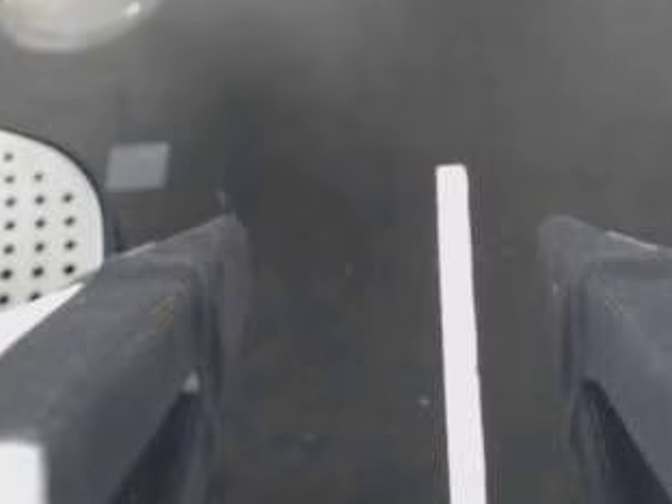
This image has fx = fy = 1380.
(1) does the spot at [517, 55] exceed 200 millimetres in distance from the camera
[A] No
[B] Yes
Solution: [B]
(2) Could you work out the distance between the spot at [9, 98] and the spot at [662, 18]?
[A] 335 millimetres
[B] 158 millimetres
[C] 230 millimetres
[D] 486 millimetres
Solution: [C]
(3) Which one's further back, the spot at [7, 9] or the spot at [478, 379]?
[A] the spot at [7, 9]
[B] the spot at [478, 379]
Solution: [A]
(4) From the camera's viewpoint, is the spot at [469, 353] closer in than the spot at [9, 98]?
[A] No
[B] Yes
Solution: [B]
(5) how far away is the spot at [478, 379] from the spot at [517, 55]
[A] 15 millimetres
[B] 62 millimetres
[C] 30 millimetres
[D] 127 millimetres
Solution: [D]
